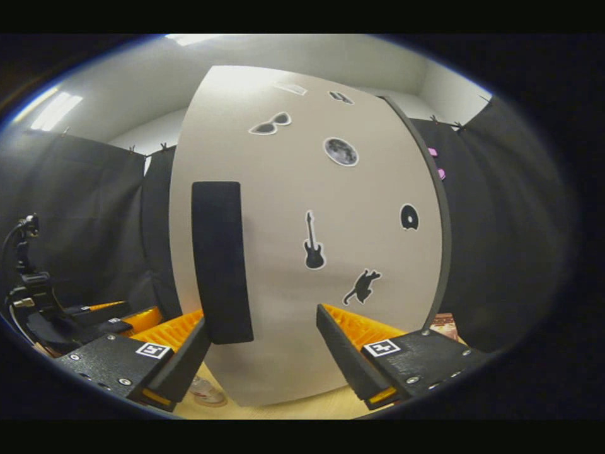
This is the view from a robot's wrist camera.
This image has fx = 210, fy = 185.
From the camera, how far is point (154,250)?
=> Around 22.7 in
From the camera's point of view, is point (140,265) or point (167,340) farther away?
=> Point (140,265)
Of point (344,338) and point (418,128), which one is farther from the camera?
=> Point (418,128)
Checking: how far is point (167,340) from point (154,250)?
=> Around 27.0 in
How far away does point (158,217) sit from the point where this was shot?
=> Around 23.4 in
